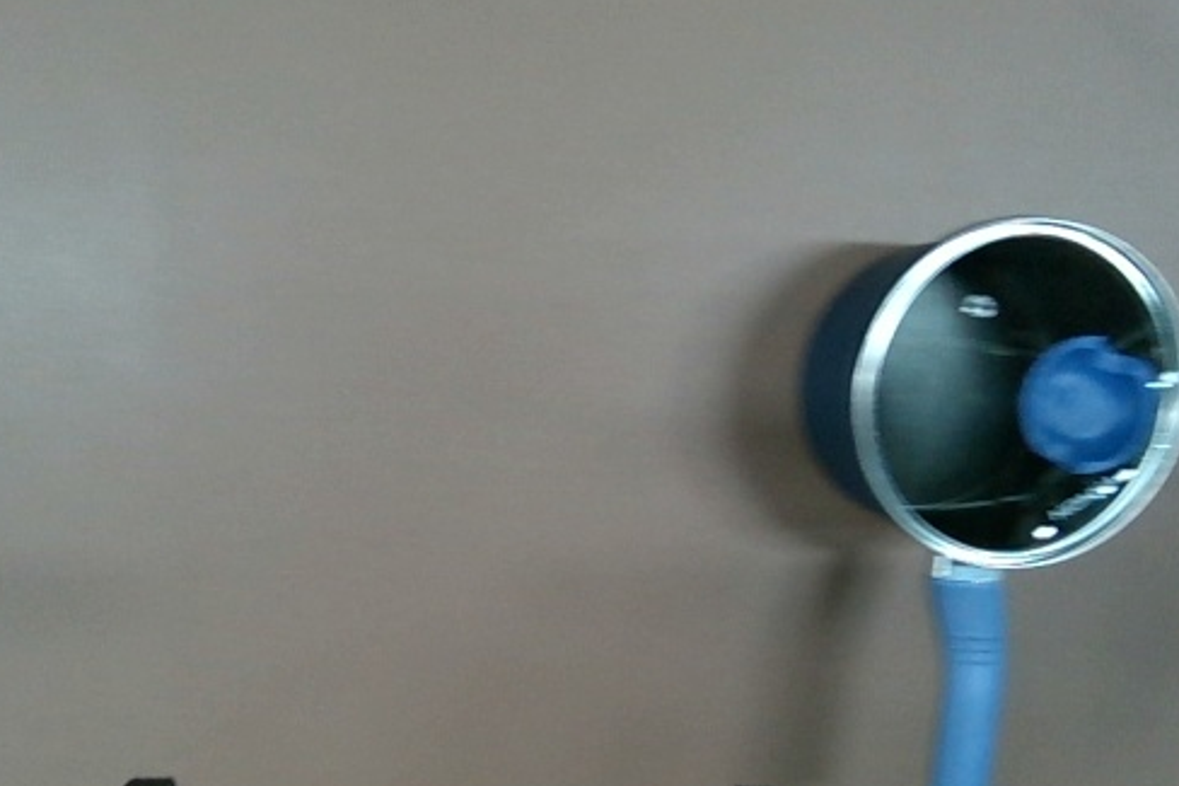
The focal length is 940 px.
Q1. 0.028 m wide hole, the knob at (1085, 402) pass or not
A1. Nope

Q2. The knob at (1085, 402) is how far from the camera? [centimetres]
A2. I'd estimate 41.6 cm.

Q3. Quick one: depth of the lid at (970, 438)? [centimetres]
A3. I'd say 52.3 cm.

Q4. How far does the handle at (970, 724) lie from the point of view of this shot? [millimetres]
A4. Approximately 477 mm.

